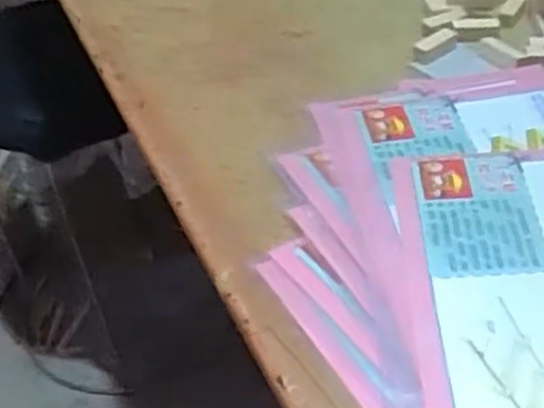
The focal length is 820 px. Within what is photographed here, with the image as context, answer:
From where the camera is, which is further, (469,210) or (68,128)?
(68,128)

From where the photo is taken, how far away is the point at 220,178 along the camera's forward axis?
0.44 metres

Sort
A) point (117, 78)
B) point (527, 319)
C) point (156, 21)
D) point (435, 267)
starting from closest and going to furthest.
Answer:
point (527, 319)
point (435, 267)
point (117, 78)
point (156, 21)

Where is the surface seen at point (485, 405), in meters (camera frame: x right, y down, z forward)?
(0.081, 0.077, 0.302)

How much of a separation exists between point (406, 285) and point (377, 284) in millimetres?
13

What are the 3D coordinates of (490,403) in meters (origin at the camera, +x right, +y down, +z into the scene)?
(0.083, 0.076, 0.302)

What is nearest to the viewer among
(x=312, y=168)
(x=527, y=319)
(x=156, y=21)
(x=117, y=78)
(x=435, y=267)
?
(x=527, y=319)

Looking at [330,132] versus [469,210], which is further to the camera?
[330,132]

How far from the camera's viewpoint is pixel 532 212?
38.6cm

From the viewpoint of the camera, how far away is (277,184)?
0.43 meters

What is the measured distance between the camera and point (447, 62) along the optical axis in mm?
501

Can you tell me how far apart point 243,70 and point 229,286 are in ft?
0.62

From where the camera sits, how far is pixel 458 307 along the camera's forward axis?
0.34 m

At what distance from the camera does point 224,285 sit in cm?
38.0

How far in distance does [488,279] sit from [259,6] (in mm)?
294

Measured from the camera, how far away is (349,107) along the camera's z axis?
0.48 m

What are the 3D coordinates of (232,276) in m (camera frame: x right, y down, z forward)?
(-0.018, 0.034, 0.382)

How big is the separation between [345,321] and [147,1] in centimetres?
34.2

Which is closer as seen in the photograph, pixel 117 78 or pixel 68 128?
pixel 117 78

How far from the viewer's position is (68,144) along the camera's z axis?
99.9 centimetres

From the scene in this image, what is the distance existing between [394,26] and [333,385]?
0.942 ft

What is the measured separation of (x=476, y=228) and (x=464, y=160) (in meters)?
0.06

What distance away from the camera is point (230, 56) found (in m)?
0.53
